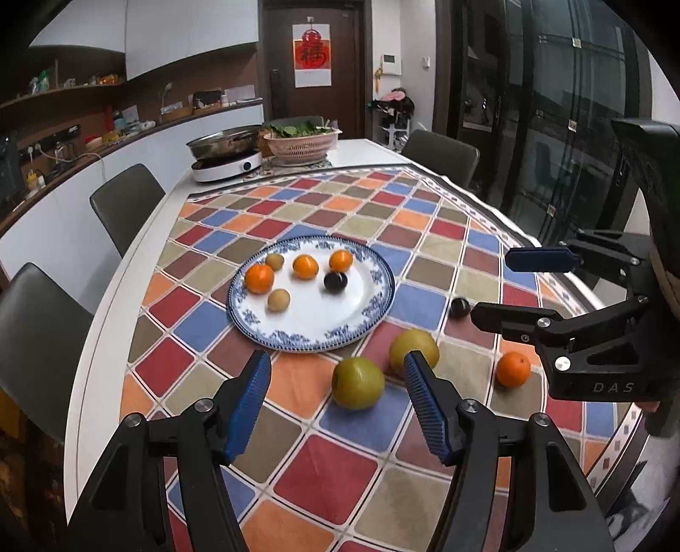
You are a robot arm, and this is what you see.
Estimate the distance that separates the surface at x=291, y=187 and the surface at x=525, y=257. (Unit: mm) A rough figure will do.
593 millimeters.

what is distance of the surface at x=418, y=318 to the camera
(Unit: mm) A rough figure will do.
304 millimeters.

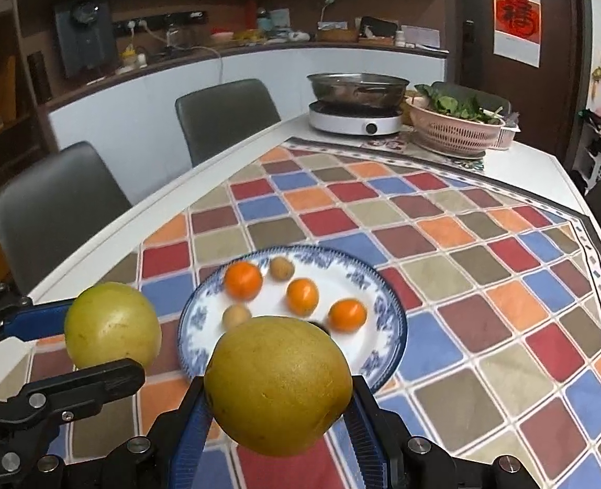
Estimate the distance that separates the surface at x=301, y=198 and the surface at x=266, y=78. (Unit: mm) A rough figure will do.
1354 millimeters.

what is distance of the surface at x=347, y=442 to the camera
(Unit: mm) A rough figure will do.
206 millimeters.

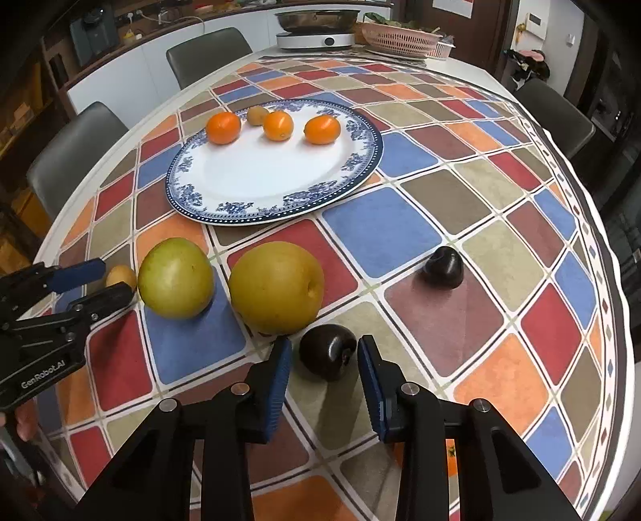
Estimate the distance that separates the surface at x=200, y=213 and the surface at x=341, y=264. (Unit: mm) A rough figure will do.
115 millimeters.

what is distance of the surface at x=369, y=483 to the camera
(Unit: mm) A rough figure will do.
97 millimeters.

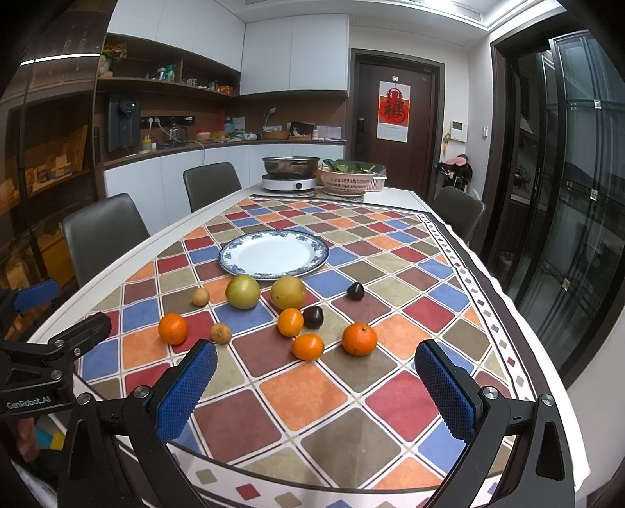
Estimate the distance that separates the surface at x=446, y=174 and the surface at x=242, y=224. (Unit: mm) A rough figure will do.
2028 millimeters.

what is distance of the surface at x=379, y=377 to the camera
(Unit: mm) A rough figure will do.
238 millimeters.

